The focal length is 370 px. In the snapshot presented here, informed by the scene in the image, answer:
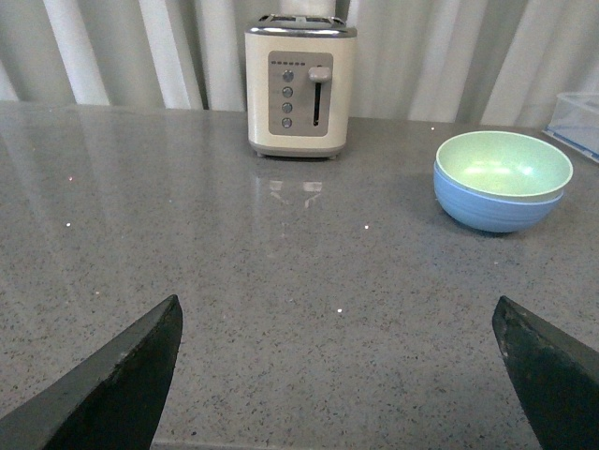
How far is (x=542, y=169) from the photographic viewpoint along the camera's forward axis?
0.42 m

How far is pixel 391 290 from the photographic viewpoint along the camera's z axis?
33.0 cm

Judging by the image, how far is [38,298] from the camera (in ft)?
1.01

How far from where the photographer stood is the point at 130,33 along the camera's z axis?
2.413 feet

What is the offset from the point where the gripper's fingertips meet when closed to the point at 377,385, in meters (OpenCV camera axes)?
(0.043, 0.082, 0.146)

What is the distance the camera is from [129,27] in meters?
0.73

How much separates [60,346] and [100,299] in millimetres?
50

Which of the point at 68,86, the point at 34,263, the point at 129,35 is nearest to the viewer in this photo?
the point at 34,263

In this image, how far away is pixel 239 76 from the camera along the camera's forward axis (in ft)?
2.47

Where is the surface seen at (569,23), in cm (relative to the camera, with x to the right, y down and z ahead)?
(49.0, -37.4, 67.2)

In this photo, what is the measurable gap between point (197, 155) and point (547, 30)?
655 millimetres

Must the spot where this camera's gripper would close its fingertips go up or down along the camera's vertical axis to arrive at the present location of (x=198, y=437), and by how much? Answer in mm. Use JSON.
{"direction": "down", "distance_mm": 99}

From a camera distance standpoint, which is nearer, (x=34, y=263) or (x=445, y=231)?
(x=34, y=263)

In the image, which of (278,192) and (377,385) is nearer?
(377,385)

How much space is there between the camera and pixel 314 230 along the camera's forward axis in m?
0.41

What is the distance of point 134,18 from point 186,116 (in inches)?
7.99

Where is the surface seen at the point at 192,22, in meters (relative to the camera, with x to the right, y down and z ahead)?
(-0.206, -0.402, 0.715)

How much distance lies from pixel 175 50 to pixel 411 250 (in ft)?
1.99

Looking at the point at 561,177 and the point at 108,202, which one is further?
the point at 108,202

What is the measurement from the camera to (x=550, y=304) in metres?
0.32

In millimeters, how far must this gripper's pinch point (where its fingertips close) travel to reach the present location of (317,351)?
182

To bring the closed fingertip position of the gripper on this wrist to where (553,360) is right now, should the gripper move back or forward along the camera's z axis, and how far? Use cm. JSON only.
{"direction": "back", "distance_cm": 2.3}

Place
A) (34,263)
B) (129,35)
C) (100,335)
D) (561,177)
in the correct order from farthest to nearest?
1. (129,35)
2. (561,177)
3. (34,263)
4. (100,335)

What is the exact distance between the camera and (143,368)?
0.259 ft

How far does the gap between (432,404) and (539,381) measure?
0.17m

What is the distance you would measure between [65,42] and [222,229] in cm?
61.0

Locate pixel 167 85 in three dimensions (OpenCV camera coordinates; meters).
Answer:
(-0.273, -0.299, 0.769)
